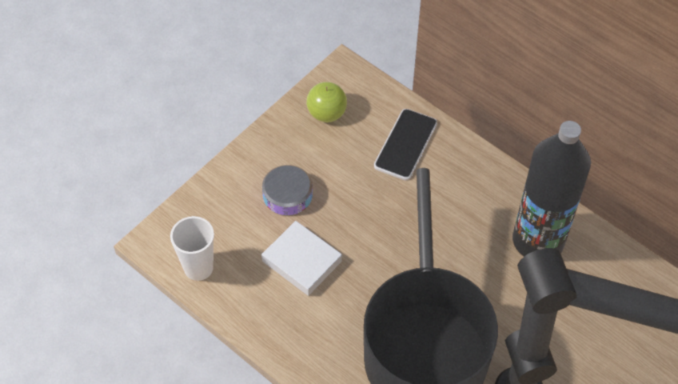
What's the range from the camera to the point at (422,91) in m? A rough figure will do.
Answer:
2.6 metres.
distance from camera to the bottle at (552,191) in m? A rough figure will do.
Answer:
1.7 metres.
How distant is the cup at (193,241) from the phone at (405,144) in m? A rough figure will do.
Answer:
0.4 metres.
